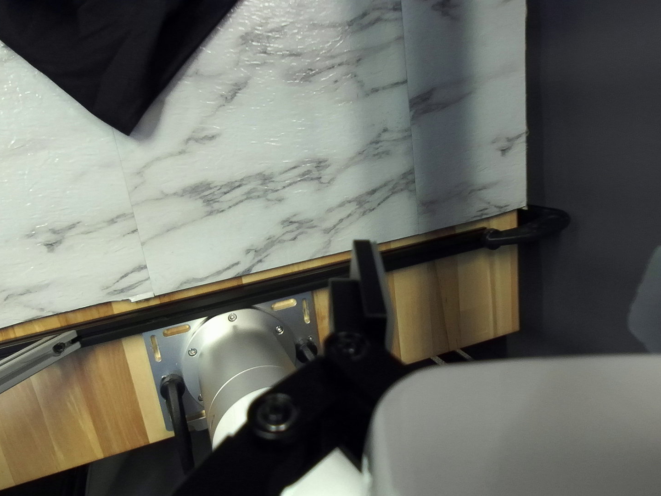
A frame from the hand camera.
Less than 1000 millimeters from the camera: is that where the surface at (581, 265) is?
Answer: yes
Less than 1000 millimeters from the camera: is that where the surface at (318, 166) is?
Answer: yes
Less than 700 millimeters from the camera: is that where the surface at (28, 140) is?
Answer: yes
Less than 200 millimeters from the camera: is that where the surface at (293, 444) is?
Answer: yes
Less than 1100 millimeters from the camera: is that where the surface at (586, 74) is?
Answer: yes
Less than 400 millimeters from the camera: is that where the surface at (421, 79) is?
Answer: no
